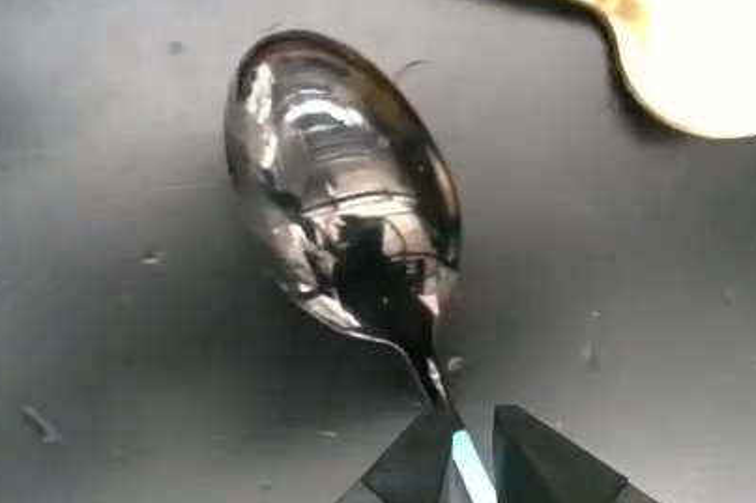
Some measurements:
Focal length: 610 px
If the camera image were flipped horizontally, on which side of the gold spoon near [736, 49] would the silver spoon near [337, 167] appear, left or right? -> Right.
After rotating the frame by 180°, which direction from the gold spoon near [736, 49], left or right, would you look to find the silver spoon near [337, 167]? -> Right.
